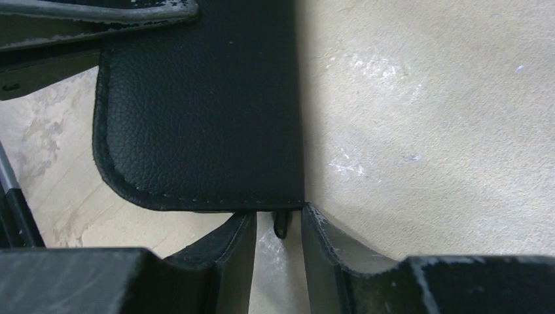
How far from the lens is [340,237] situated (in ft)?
0.310

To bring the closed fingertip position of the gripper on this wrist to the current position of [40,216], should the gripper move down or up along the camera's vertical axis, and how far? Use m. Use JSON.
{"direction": "down", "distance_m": 0.027}

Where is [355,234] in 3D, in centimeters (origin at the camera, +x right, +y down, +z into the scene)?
(3.6, 3.6, 14.0)

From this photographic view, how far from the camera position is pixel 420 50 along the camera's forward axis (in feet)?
0.473

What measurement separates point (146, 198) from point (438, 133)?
130 mm

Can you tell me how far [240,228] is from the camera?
101mm

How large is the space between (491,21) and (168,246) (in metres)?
0.223

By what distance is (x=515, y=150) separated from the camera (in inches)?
4.66

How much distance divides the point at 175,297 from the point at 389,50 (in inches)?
6.05

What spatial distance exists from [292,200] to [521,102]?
10.9 cm

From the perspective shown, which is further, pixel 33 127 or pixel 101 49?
pixel 33 127

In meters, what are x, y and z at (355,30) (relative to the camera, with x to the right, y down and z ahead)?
(0.041, -0.075, 0.162)

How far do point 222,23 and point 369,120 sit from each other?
0.086 metres

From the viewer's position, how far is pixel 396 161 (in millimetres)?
138

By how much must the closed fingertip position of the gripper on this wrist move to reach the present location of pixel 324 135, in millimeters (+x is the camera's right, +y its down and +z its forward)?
(25, -40, 9)

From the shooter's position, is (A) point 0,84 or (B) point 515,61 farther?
(B) point 515,61

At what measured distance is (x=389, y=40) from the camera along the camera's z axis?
152 mm

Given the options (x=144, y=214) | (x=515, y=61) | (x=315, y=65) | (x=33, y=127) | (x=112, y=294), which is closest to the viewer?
(x=112, y=294)

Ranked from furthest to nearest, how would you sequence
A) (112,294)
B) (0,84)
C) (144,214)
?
(144,214) → (0,84) → (112,294)

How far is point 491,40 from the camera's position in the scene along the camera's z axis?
0.130m

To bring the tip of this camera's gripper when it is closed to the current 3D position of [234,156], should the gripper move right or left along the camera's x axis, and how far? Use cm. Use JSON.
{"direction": "left", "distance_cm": 1.9}

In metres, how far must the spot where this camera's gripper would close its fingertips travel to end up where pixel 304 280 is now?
0.038

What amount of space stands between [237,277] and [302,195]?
2.62 inches

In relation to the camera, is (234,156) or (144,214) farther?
(144,214)

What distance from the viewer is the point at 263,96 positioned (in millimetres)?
134

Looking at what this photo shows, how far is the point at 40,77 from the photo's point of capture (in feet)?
0.348

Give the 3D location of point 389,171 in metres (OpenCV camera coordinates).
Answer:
(0.052, 0.005, 0.139)
